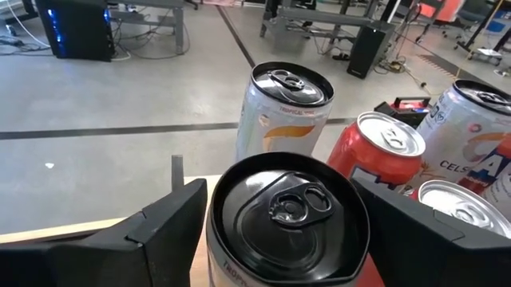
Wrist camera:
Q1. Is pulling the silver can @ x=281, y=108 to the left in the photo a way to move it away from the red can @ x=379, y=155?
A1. yes

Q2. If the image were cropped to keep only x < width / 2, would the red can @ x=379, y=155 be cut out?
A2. yes

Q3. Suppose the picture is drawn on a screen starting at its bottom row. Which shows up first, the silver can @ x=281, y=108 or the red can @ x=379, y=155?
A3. the red can

